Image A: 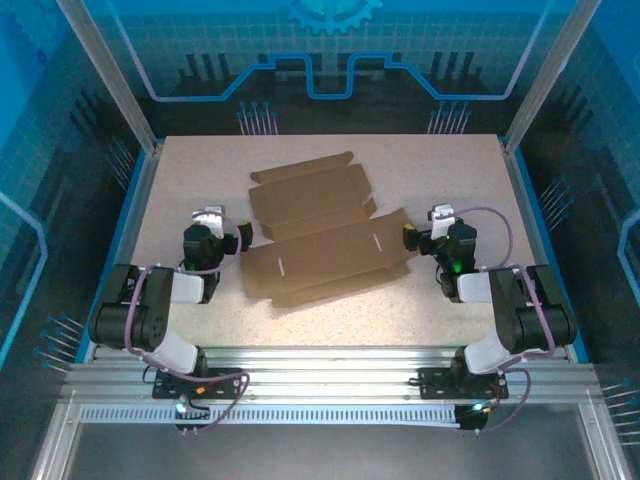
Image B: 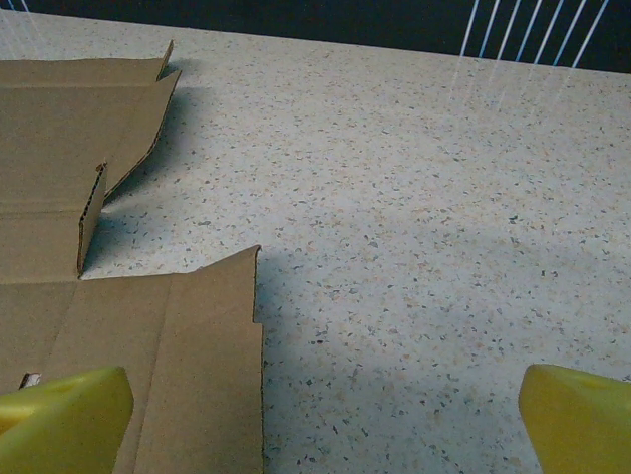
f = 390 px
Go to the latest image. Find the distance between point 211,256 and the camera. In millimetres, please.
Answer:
219 millimetres
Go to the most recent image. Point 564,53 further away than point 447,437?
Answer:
yes
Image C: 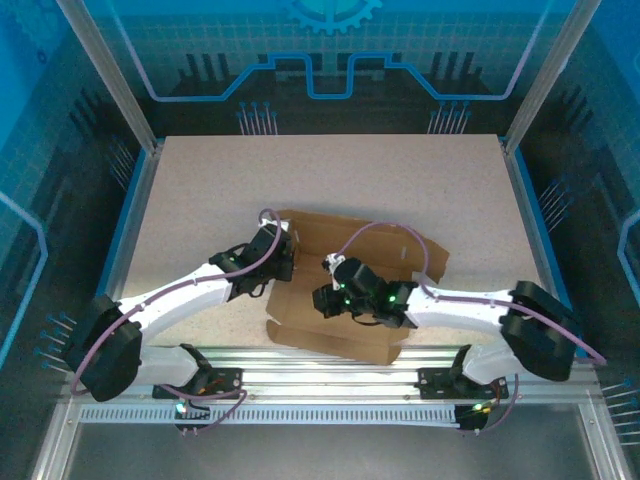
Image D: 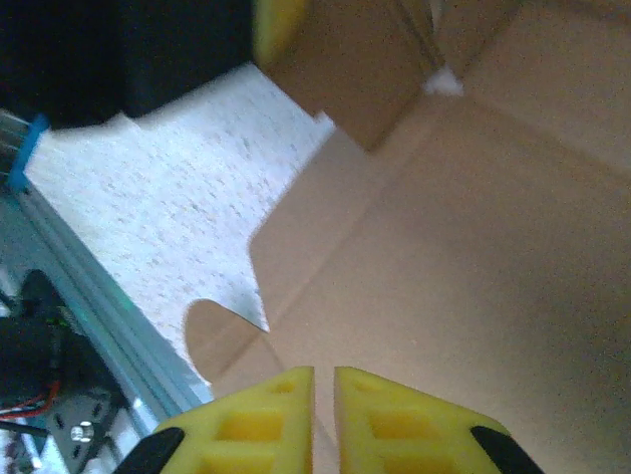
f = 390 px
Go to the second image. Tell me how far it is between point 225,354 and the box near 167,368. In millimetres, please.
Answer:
34 millimetres
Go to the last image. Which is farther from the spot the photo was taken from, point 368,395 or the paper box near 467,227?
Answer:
the paper box near 467,227
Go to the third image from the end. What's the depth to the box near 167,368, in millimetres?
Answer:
174 millimetres
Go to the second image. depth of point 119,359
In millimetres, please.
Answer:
178 millimetres
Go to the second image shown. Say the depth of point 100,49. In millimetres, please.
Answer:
399 millimetres
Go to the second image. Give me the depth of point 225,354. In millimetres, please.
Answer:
160 millimetres
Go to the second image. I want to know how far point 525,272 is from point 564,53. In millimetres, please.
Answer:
297 millimetres
